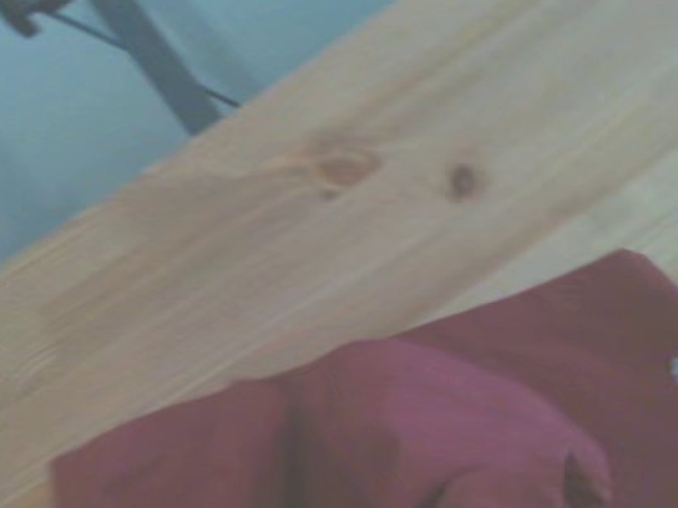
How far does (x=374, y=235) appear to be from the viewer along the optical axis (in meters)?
0.368

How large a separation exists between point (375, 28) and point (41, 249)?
22.0 cm

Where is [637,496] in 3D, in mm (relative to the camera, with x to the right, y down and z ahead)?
(110, 90, 285)

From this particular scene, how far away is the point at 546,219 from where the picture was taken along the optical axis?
1.147 ft

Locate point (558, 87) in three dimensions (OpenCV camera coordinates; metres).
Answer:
(0.107, -0.081, 0.380)

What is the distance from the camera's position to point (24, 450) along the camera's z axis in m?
0.361

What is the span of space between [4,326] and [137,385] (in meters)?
0.090

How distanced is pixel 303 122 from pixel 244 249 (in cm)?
7.9

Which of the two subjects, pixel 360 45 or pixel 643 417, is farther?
pixel 360 45

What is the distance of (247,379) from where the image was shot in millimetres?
351

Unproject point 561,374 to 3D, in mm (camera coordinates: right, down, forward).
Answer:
(90, 49, 313)

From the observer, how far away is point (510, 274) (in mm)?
342

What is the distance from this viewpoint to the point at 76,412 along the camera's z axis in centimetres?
36.4

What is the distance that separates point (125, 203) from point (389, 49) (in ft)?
0.546

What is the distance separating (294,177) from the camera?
39.6 cm

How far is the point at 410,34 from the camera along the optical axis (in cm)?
42.1

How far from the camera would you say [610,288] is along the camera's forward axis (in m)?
0.325

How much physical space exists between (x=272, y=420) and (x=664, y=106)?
0.753ft

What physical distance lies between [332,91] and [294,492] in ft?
0.718
